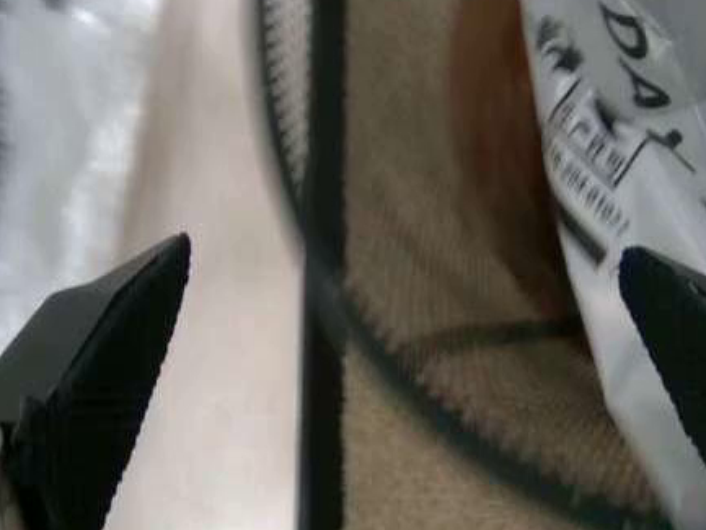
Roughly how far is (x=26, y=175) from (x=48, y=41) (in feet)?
0.18

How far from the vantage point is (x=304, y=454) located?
41.8 cm

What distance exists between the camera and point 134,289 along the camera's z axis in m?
0.10

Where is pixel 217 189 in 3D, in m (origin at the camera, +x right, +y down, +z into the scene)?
(-0.098, -0.040, 0.381)

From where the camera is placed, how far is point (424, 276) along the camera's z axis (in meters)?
0.44

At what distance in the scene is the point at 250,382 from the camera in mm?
385

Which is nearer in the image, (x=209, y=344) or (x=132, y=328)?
(x=132, y=328)

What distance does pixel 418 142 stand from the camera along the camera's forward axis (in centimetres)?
46.0

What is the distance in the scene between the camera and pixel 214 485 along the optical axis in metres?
0.35

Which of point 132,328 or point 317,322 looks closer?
point 132,328

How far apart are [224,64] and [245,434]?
207 mm

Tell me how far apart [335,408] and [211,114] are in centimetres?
20.5

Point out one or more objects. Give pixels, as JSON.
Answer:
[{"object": "bag", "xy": [685, 101]}]

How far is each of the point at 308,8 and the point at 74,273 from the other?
307mm

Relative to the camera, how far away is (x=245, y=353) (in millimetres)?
385

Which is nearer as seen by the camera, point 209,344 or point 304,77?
point 209,344

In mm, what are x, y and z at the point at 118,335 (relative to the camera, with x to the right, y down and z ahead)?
(-41, 9, 92)

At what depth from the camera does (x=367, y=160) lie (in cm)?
48.7
